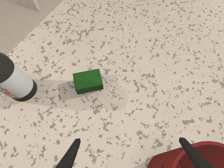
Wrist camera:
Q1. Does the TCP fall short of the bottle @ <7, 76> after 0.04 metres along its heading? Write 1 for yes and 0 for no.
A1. 1

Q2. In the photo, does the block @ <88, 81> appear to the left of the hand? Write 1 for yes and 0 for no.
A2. 1

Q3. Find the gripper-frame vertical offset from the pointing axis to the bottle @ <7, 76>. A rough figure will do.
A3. 0.03 metres up.

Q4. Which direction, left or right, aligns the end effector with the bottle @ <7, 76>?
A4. Left.

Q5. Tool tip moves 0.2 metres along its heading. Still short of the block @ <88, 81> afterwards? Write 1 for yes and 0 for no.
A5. 0

